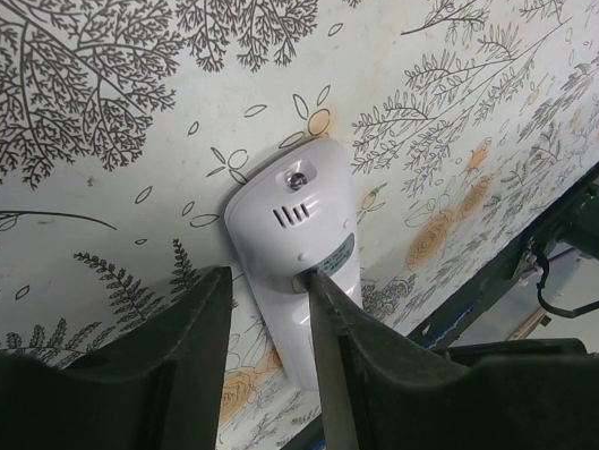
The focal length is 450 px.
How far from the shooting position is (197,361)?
0.266ft

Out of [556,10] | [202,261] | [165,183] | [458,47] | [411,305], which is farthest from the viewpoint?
[411,305]

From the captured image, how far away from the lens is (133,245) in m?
0.12

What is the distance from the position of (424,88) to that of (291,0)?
0.263 feet

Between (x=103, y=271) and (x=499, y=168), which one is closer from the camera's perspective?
(x=103, y=271)

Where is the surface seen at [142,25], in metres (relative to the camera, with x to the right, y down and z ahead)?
(-0.033, -0.041, 0.090)

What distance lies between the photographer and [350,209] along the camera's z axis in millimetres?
146

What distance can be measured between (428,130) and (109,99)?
0.458ft

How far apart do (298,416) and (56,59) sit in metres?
0.26

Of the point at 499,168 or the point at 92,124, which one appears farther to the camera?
the point at 499,168

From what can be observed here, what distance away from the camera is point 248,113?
0.398ft

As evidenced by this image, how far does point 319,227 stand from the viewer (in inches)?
5.31

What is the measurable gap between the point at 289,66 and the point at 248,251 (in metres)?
0.06

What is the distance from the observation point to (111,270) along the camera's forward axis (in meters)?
0.12

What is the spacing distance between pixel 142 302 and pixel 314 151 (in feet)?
0.23

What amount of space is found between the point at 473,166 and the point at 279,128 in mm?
154

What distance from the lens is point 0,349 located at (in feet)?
0.35

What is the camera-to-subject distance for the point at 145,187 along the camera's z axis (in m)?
0.11

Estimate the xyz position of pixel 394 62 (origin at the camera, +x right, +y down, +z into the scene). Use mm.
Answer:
(32, -55, 153)

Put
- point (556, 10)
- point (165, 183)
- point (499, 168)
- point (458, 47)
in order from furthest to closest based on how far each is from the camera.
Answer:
point (499, 168) > point (556, 10) > point (458, 47) > point (165, 183)

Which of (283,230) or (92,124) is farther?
(283,230)

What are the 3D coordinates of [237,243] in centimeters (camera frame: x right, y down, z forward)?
(-2.0, 0.6, 13.9)

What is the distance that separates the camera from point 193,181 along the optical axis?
121 millimetres
